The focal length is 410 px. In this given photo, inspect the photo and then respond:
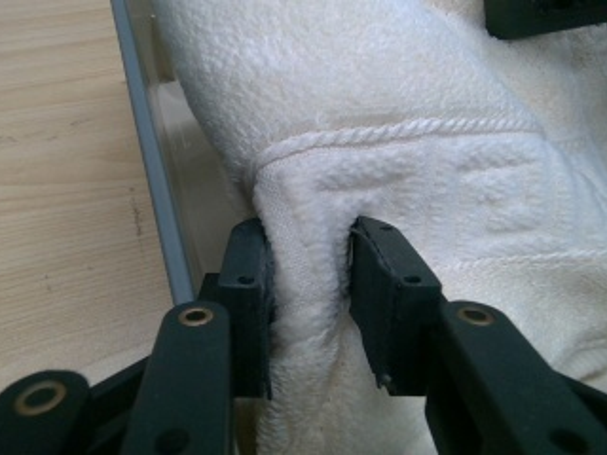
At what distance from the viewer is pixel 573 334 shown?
13.0 cm

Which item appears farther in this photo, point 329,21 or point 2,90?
point 2,90

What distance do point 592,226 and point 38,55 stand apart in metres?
0.298

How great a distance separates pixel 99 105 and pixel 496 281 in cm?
22.3

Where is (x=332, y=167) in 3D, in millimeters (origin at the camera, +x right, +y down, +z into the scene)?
(7, -15, 102)

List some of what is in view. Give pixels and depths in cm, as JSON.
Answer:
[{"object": "towel", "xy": [437, 114], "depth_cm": 11.8}]

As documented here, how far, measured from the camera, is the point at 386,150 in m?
0.109

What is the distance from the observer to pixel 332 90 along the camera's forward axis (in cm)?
11.1

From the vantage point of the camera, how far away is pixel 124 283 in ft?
0.588

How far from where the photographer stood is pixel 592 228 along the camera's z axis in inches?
5.22

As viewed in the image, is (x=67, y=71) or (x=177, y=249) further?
(x=67, y=71)

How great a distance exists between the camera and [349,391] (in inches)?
3.68

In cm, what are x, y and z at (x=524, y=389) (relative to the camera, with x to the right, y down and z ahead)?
(2.9, 2.1, 5.6)

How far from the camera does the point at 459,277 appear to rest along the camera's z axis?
0.384 feet

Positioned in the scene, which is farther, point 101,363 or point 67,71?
point 67,71

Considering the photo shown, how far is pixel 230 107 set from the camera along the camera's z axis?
107mm

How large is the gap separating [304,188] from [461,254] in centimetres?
5.2

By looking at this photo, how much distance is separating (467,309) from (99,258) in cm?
16.4
